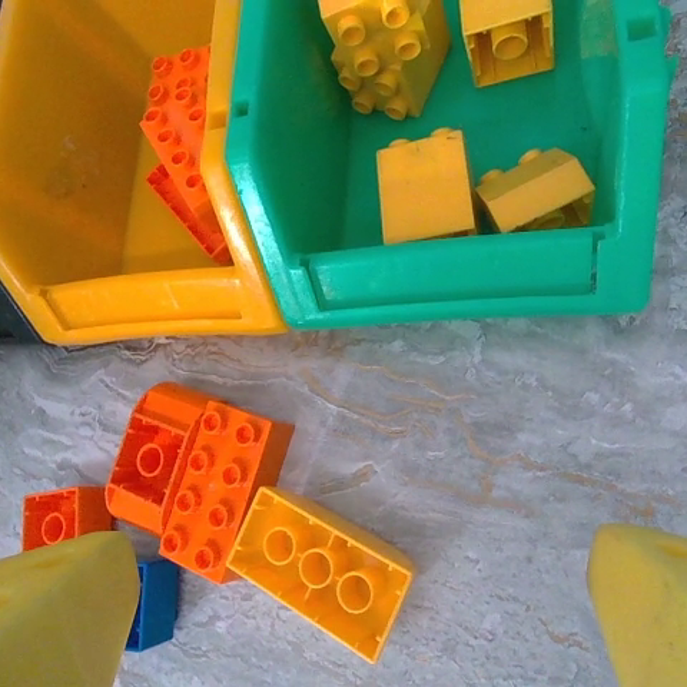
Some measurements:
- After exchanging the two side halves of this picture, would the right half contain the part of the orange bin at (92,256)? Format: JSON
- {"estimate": "yes"}
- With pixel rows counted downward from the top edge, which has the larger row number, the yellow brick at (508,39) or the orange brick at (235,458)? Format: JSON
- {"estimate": "the orange brick"}
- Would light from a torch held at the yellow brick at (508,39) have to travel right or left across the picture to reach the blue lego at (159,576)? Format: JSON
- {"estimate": "left"}
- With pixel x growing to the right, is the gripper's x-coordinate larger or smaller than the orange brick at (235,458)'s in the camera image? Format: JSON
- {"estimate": "larger"}
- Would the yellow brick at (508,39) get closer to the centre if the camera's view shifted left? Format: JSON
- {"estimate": "no"}
